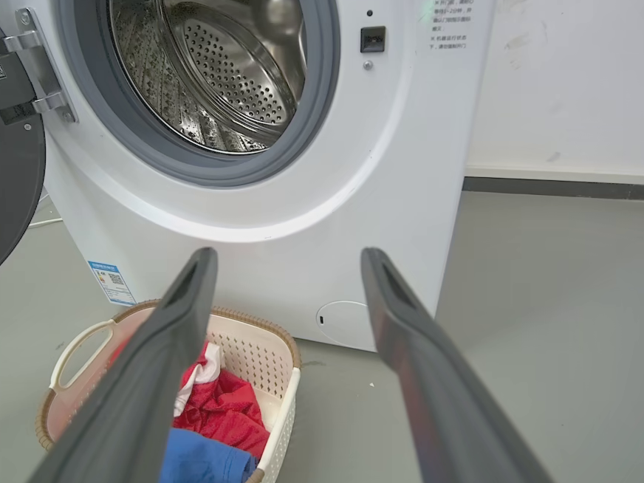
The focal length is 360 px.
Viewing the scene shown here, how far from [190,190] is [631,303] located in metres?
0.800

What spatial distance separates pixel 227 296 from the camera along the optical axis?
1.961 feet

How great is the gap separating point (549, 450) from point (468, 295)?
29.0cm

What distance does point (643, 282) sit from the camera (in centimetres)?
75.0

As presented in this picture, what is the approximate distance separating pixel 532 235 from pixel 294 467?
71.9 cm

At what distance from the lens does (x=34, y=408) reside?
1.854ft

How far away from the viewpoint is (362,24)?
1.111ft

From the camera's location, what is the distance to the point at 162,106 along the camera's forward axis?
54.7 cm

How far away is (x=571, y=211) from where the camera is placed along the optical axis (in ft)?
3.099

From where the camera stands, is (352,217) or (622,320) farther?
(622,320)

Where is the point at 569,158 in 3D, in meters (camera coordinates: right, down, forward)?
(0.601, -0.203, 0.940)

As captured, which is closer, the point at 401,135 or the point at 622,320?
the point at 401,135

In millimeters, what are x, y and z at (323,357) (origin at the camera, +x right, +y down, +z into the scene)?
(0, 201, 640)

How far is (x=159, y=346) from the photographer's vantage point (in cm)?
7.5

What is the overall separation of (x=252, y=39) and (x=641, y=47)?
0.802 metres

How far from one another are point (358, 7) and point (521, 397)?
57.3 cm

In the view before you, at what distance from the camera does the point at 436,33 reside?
0.315m

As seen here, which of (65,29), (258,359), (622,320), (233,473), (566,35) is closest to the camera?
(233,473)

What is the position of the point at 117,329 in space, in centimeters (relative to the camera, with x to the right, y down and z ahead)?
(-30.8, 13.3, 51.5)

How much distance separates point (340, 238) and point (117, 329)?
1.177ft

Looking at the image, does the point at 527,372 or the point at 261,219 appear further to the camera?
the point at 527,372

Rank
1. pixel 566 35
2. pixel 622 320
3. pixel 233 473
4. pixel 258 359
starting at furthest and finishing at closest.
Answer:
pixel 566 35
pixel 622 320
pixel 258 359
pixel 233 473

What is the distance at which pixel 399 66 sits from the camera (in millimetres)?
351
